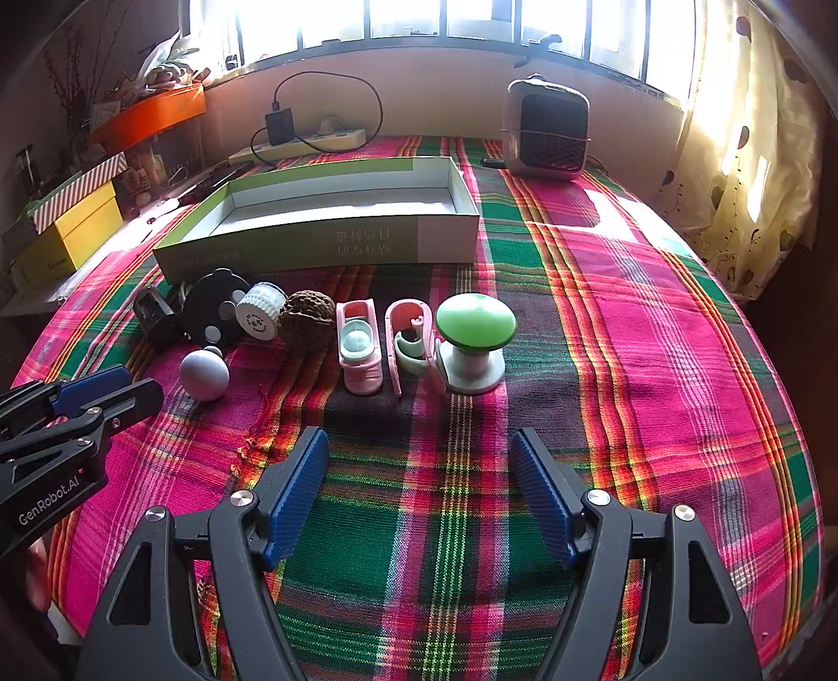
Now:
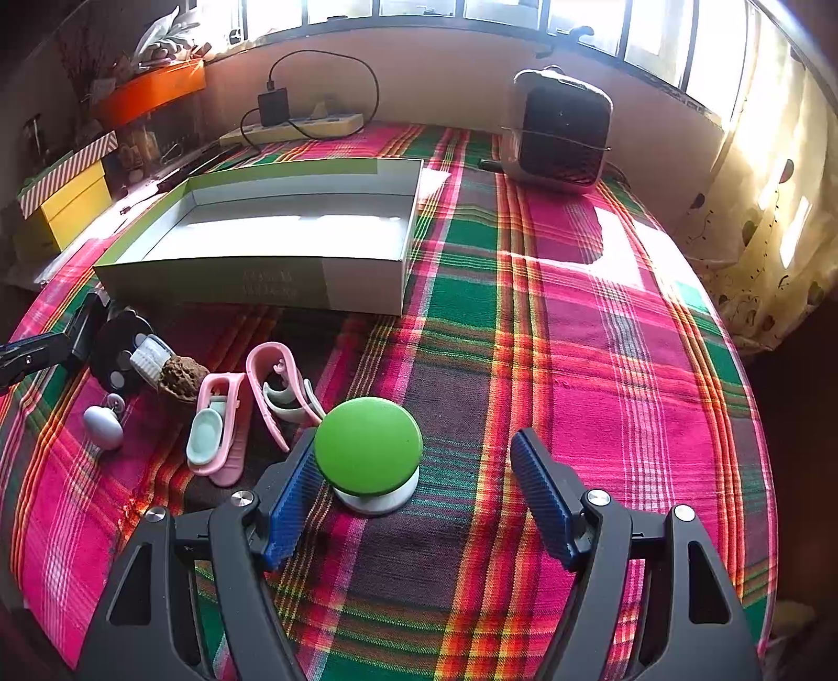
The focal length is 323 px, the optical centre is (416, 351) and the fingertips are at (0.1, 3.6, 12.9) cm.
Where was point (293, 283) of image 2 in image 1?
[389, 240]
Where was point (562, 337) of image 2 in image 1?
[590, 271]
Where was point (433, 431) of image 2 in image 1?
[528, 330]
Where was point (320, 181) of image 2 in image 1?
[359, 179]
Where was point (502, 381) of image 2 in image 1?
[561, 297]
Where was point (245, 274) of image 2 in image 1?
[341, 235]
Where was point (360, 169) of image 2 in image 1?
[396, 167]
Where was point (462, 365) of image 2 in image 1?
[531, 290]
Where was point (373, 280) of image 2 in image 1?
[457, 233]
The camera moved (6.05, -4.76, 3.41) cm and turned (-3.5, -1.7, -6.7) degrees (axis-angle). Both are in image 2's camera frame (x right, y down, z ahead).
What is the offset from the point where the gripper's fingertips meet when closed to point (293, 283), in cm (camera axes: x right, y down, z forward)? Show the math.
Same point in image 1: (389, 240)
Lens distortion: small
Corrected for the turn = (389, 240) rotated by (3.5, 1.7, 6.7) degrees = (413, 216)
Parallax in x = 413 - 293 = 120 px
Pixels from centre = 413 - 416 = -3 px
Depth = (focal length × move right - pixels from centre × move ahead) / parallax = (323 × 6.05 - (-3) × 3.41) / 120 = (1954.15 - (-10.23)) / 120 = 1964.38 / 120 = 16.4 cm
Right of the camera ≈ -6.6 cm
Down from the camera ≈ -3.7 cm
From the fingertips = (right, down, depth) - fingertips = (-6.6, -3.7, 16.4) - (0.1, 3.6, 12.9) = (-6.7, -7.3, 3.5) cm
Between the fingers? no
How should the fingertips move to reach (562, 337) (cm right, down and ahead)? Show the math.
Same point in image 1: (590, 271)
Lens distortion: too large to triangulate
Estimated depth ≈ 16.6 cm
Right of the camera ≈ 8.1 cm
Down from the camera ≈ -0.8 cm
From the fingertips = (right, down, depth) - fingertips = (8.1, -0.8, 16.6) - (0.1, 3.6, 12.9) = (8.0, -4.4, 3.7) cm
Between the fingers? no
